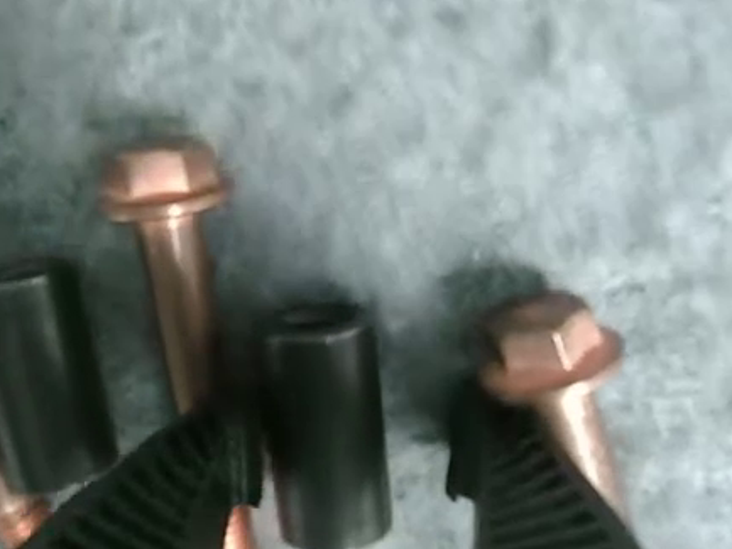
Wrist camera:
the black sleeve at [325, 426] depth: 0.102 m
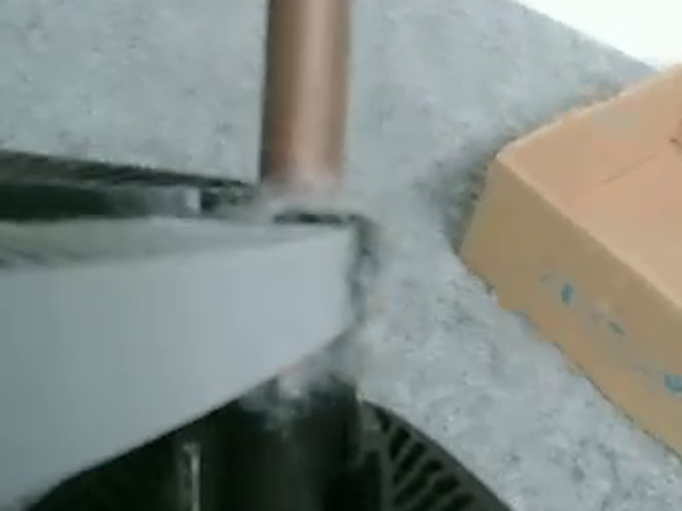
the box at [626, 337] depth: 0.297 m
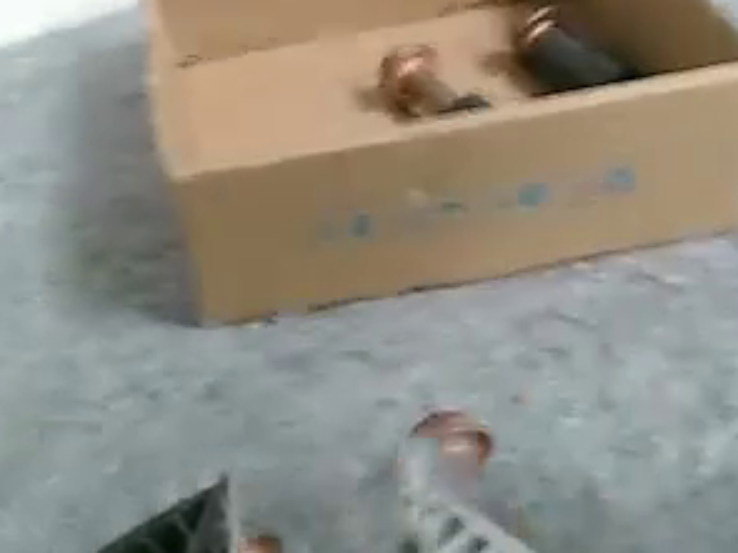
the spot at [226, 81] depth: 0.405 m
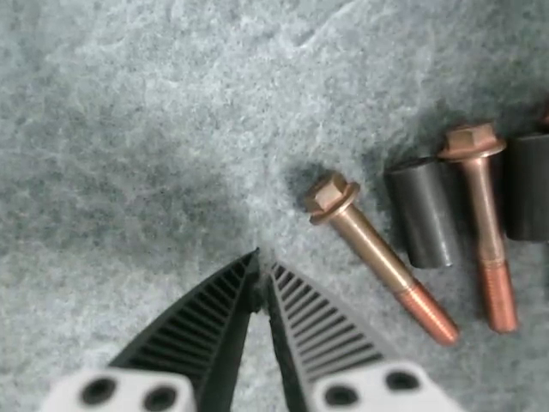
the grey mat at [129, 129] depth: 0.140 m
